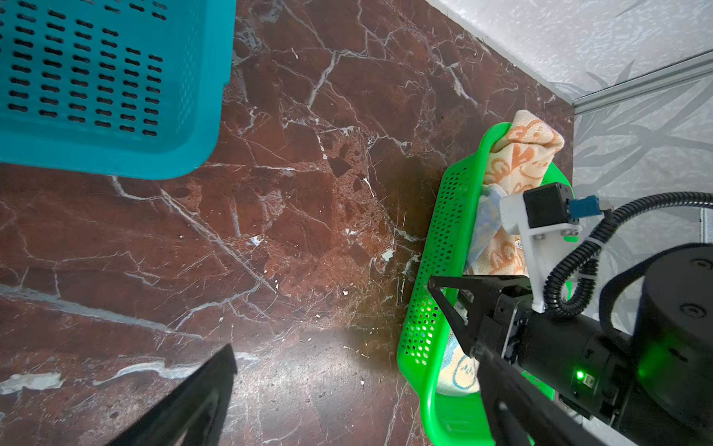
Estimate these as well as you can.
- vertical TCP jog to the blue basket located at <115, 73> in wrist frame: 98 mm up
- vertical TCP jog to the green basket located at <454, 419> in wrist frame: 251 mm down
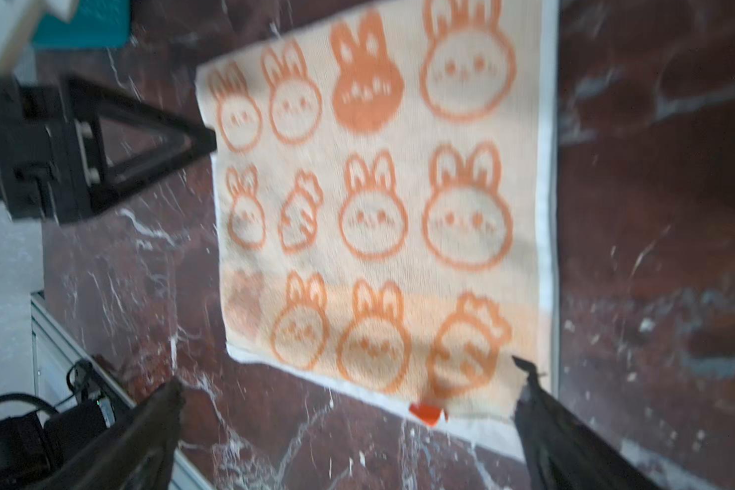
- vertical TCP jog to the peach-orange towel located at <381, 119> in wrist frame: 38 mm up
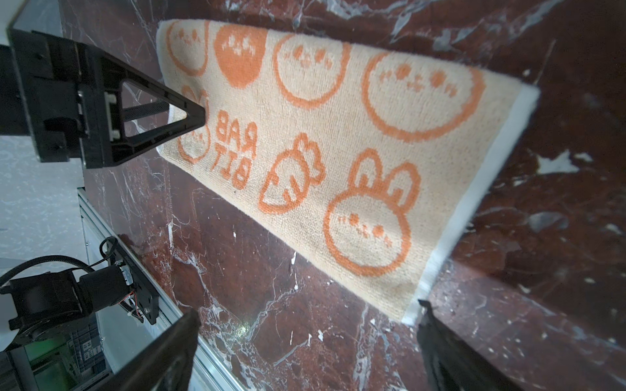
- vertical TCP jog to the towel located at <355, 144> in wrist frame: 57 mm up
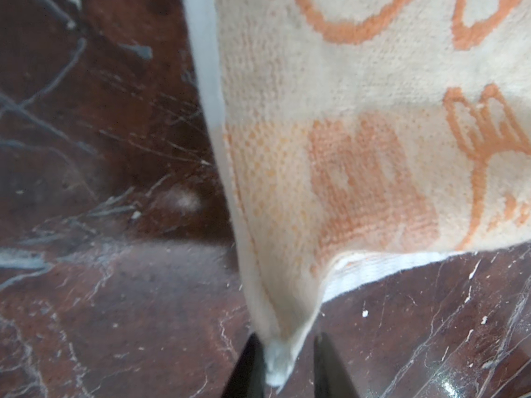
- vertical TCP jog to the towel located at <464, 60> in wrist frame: 72 mm up
